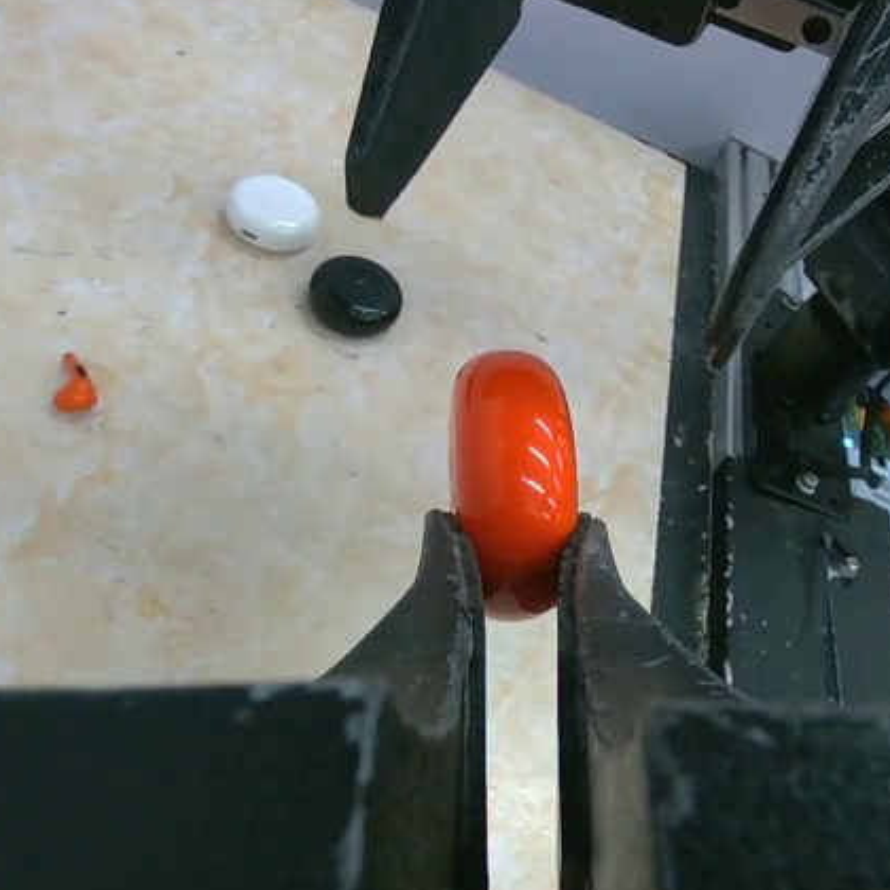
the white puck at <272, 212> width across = 4.6 centimeters.
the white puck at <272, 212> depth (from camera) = 43.8 centimeters.
